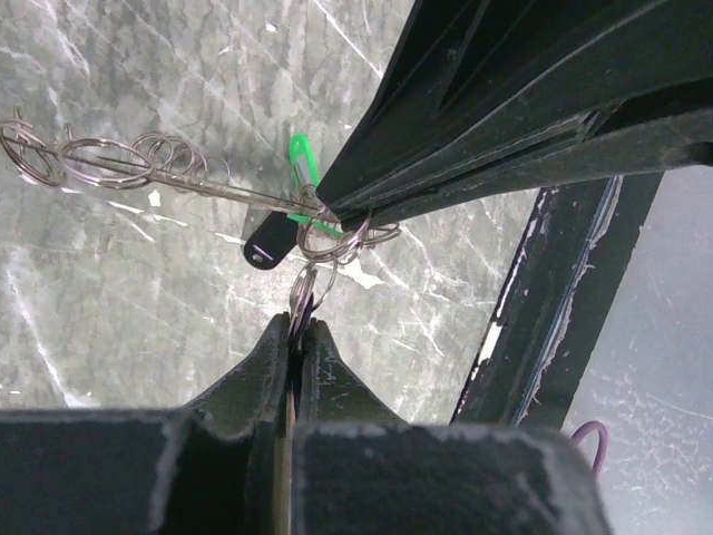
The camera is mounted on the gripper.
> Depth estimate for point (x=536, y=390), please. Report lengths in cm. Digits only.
40.8
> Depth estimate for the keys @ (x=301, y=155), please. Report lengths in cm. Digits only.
27.9
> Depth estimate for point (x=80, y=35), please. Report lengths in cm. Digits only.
21.9
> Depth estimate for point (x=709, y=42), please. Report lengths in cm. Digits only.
7.3
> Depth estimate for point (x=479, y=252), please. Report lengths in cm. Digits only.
35.5
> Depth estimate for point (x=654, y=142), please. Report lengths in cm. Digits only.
9.3
